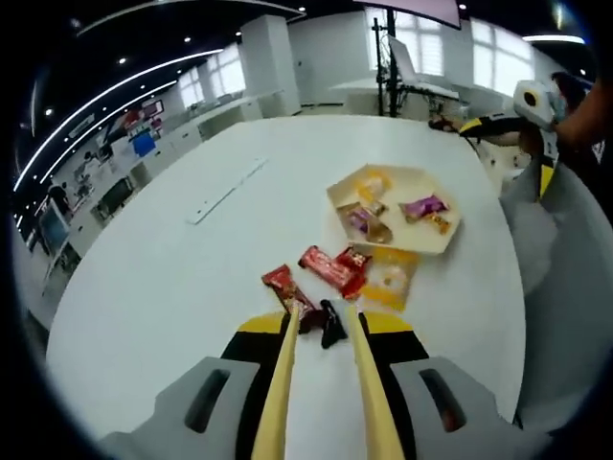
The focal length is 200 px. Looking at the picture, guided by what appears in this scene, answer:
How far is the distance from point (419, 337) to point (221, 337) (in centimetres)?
22.3

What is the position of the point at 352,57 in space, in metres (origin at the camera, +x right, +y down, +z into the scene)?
(0.663, -3.559, 3.112)

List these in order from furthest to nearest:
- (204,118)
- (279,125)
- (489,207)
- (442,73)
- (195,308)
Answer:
(442,73), (204,118), (279,125), (489,207), (195,308)

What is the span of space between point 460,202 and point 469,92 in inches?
160.58

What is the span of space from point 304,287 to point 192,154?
0.893 meters

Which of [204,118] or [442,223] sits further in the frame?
[204,118]

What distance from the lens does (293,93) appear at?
369.6 cm

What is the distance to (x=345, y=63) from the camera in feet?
10.707

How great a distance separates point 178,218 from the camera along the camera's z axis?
1.276 feet

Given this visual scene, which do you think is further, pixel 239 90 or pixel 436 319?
pixel 239 90

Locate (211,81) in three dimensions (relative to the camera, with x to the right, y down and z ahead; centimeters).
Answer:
(-298.1, -392.8, 379.9)

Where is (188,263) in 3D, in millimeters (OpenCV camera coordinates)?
(-228, 61, 288)

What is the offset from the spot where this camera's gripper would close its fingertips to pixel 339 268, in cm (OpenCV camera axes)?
(2.4, -0.2, 11.0)

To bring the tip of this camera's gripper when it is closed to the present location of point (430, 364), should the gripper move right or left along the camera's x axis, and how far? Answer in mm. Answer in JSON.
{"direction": "right", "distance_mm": 43}

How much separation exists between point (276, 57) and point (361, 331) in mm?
4469

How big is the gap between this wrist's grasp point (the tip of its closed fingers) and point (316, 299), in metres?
0.104

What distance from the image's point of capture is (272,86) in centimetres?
329.7

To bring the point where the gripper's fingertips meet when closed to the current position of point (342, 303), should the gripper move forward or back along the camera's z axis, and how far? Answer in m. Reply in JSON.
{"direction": "forward", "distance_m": 0.091}

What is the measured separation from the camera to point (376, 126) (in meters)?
0.634

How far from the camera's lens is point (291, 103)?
3.740 m

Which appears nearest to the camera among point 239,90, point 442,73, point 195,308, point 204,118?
point 195,308

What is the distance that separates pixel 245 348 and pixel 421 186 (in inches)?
14.52

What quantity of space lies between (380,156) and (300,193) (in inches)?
8.87

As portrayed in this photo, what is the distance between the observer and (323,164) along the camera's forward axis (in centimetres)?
45.8

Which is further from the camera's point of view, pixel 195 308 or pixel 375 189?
pixel 375 189

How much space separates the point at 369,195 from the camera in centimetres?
32.1

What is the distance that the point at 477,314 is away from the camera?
168mm
